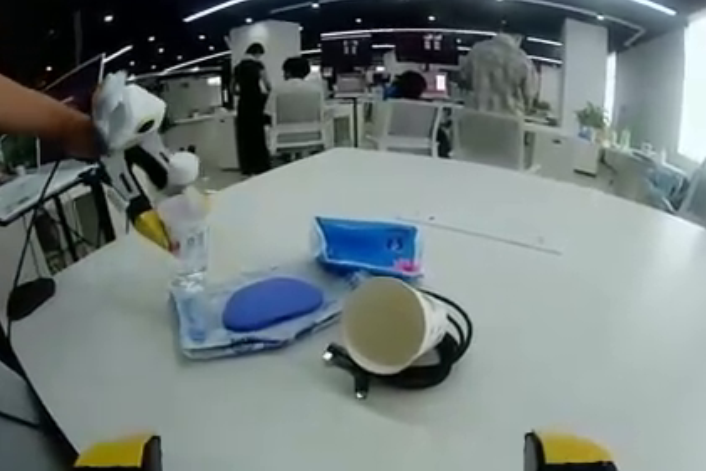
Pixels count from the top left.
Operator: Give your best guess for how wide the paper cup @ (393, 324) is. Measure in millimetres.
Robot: Maybe 73 mm.
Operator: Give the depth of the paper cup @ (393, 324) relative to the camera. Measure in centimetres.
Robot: It's about 25.7 cm away.
